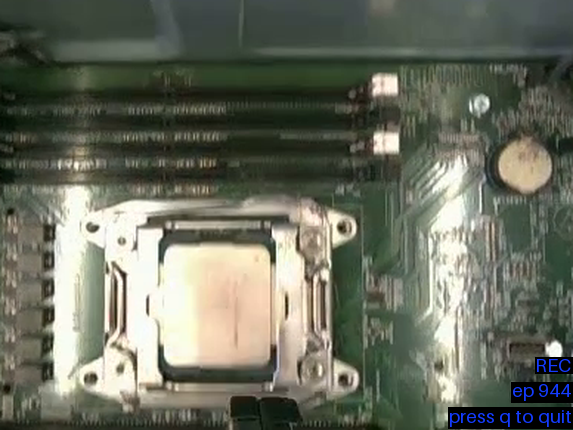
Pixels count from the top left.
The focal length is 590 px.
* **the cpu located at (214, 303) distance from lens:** 8 inches
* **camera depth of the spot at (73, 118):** 9 inches
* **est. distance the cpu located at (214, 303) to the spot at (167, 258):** 1 inch
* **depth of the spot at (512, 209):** 9 inches
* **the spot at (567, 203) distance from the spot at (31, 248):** 8 inches
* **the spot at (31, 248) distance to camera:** 8 inches
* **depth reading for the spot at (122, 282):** 8 inches
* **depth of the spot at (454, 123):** 9 inches
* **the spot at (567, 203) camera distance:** 9 inches
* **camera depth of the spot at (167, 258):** 8 inches
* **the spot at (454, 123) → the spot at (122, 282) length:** 6 inches
